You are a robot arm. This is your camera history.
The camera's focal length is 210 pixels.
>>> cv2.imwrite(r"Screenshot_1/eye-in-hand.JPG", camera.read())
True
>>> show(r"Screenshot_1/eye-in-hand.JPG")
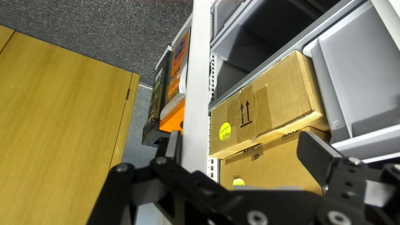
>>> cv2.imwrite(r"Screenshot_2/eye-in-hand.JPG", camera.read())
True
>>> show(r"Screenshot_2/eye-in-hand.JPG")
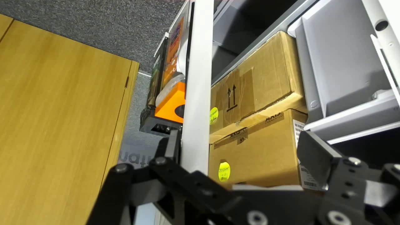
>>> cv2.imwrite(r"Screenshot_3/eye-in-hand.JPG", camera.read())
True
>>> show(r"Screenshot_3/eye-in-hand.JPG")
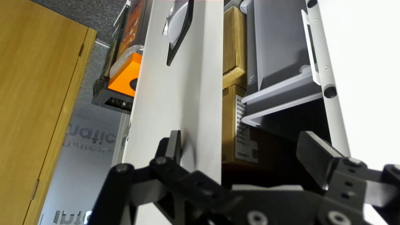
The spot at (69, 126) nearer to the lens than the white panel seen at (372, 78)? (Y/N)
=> N
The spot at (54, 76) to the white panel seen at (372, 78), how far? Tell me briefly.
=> About 5.5 ft, straight-line.
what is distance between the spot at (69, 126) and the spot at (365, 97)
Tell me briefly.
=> Roughly 5.4 ft in a straight line.
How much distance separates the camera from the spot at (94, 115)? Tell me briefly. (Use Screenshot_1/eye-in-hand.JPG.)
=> Maybe 5.0 ft.
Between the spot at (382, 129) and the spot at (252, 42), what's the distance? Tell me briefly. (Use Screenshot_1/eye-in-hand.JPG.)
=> Approximately 3.3 ft.
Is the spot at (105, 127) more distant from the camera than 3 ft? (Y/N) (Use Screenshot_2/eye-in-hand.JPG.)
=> Y
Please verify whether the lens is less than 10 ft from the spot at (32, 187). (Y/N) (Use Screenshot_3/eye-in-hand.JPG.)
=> Y
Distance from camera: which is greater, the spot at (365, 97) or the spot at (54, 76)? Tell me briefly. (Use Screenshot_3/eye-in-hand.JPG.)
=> The spot at (54, 76), it's more distant.
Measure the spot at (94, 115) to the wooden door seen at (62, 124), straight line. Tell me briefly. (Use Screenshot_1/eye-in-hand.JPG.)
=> It's about 0.7 ft.
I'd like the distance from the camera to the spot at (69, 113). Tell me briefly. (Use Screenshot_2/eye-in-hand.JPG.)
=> It's 4.7 ft away.
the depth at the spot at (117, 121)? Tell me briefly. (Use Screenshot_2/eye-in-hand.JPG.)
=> 5.2 ft, roughly.
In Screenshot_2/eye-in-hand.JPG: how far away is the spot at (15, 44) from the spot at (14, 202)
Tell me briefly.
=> 3.4 ft
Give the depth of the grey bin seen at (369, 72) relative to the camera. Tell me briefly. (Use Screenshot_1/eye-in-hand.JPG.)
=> Roughly 1.3 ft from the viewpoint.
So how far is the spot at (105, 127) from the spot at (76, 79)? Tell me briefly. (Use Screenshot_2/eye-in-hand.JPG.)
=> ~1.3 ft
